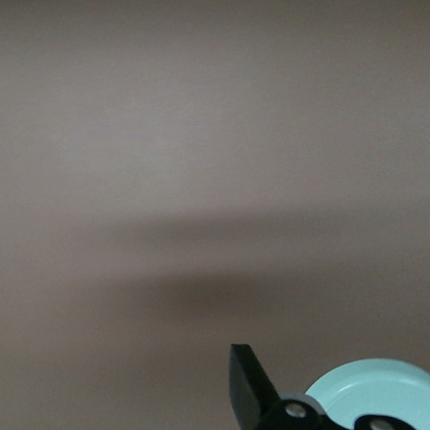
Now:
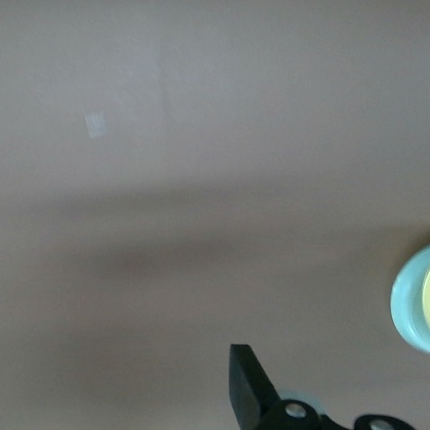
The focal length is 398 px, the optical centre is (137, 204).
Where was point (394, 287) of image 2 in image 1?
hidden
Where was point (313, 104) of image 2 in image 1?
[169, 192]
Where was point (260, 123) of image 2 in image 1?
[106, 212]
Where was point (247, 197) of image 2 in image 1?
[94, 298]
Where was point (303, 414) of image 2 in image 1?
on the gripper
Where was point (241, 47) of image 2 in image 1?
[79, 124]
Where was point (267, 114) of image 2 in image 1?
[114, 201]
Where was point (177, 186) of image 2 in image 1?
[13, 282]
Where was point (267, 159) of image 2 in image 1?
[116, 254]
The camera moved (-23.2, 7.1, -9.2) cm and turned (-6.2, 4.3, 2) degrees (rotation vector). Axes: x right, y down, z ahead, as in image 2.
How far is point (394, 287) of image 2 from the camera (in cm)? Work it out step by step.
In image 1: hidden, so can't triangulate
Estimated depth ≈ 56.9 cm
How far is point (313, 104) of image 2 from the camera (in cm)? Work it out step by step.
In image 1: (169, 192)
Lens distortion: small
Corrected for the turn = (169, 192) rotated by (6.2, -4.3, -2) degrees = (138, 148)
Shift in x = 138 − 313 = -175 px
Pixels from centre = 138 − 137 = 1 px
Depth = (focal length × move right − pixels from centre × move ahead) / shift = (398 × (-23.2) − 1 × (-9.2)) / (-175) = (-9233.6 − (-9.2)) / (-175) = -9224.4 / (-175) = 52.7 cm
